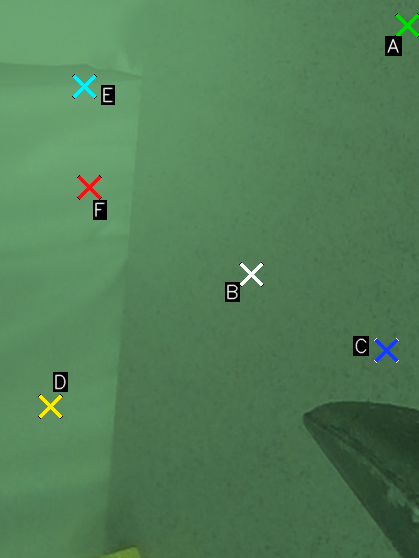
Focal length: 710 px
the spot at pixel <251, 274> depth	0.555m
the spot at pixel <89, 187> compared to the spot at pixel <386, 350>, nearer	The spot at pixel <386, 350>
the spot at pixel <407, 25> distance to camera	0.413m
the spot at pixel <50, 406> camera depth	0.710m
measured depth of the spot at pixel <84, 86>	0.652m
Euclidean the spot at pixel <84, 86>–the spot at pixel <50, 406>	0.310m
